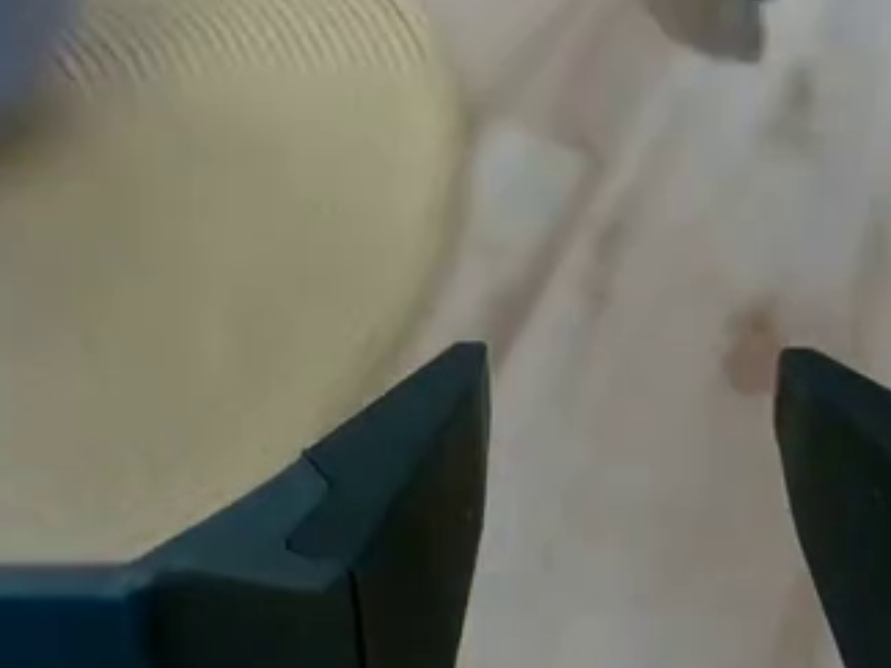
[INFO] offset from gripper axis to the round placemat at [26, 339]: Left 15.7cm, down 5.2cm.
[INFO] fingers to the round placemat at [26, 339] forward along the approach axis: 11.9cm.
